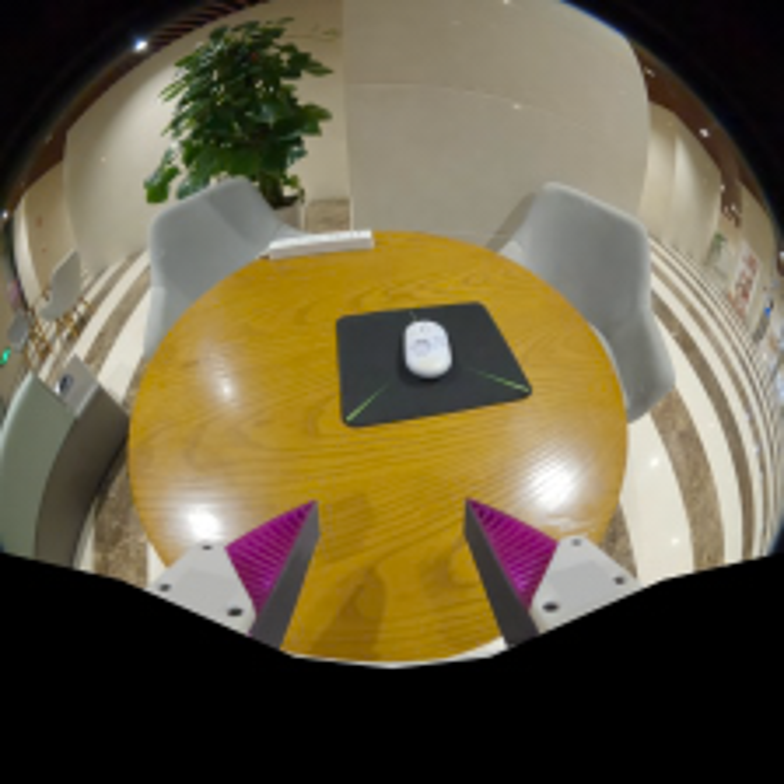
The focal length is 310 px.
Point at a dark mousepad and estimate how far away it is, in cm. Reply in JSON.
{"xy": [376, 386], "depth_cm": 38.5}
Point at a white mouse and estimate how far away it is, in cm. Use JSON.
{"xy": [425, 344], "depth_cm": 39.3}
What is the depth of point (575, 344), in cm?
43.6
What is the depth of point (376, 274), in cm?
54.6
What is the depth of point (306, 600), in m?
0.234
